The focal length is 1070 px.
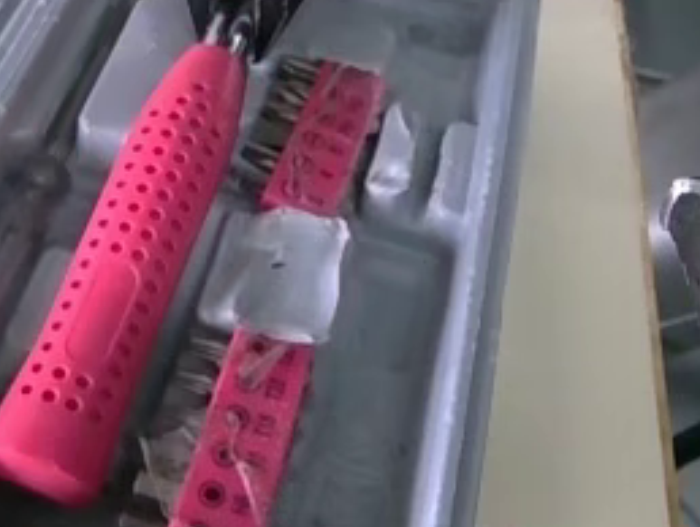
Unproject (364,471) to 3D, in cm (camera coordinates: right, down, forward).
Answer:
(0.2, 3.8, 20.7)

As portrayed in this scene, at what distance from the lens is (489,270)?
0.709ft

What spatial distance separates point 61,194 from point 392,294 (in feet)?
0.236

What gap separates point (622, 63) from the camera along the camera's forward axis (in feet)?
0.949

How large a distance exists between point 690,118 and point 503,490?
0.943ft

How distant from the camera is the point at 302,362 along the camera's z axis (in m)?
0.200

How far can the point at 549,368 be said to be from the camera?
23.2 cm

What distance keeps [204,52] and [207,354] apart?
0.072 metres

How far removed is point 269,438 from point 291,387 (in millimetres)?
11

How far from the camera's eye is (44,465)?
18.0cm

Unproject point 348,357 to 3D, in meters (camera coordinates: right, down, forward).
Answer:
(-0.001, 0.018, 0.221)

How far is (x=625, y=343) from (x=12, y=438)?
12.9 cm

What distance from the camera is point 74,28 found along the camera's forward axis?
0.238 metres

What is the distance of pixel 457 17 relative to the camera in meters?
0.277

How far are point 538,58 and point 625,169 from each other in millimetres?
38

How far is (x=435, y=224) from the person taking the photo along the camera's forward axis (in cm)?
23.2

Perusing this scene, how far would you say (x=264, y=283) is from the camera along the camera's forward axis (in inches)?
8.30

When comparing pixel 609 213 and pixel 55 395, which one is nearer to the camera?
pixel 55 395

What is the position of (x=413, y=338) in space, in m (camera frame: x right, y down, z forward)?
(0.012, 0.014, 0.225)
